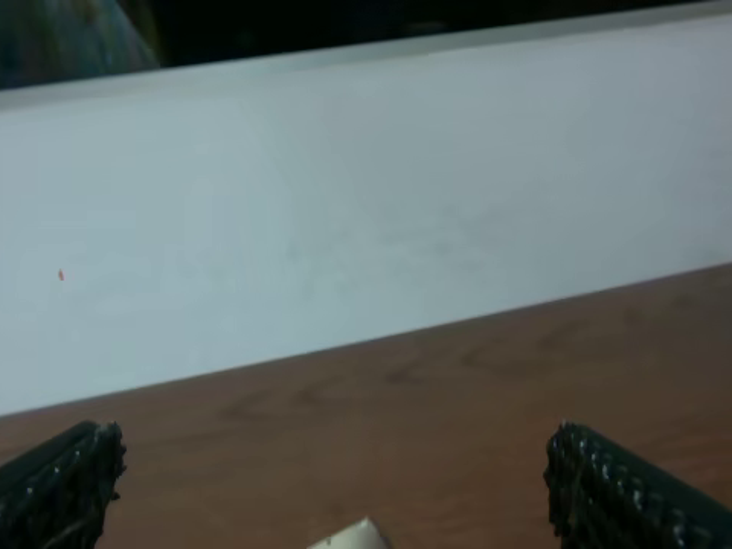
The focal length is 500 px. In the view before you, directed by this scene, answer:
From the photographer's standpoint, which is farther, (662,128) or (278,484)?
(662,128)

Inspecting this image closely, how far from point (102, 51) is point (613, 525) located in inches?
24.99

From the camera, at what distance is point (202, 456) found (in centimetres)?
49.1

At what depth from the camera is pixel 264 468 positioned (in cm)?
46.9

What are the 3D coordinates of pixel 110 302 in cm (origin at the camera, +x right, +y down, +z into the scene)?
(-31.7, 3.5, 59.3)

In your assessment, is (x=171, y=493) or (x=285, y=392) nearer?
(x=171, y=493)

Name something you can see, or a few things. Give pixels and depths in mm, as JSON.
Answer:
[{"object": "white wall", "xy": [331, 229], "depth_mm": 635}]

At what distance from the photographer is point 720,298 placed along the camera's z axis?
708 millimetres

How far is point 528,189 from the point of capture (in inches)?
27.12

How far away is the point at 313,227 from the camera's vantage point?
0.628 m

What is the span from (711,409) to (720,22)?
52.6 cm

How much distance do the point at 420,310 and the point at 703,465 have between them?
361mm

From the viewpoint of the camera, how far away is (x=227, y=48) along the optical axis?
0.565 meters

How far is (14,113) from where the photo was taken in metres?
0.507

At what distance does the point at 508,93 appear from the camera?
25.15 inches

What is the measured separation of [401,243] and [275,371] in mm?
237

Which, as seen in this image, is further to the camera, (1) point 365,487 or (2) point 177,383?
(2) point 177,383

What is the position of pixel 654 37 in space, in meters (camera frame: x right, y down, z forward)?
(0.377, -0.311, 0.668)
